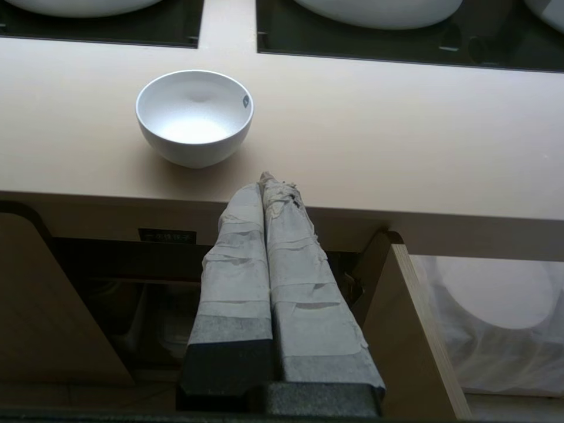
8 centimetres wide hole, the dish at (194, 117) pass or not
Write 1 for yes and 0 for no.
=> 0
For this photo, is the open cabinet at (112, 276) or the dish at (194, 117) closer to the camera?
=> the dish
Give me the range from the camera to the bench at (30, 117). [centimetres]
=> 43.6 centimetres
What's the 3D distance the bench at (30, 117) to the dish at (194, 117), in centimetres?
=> 19.2 centimetres
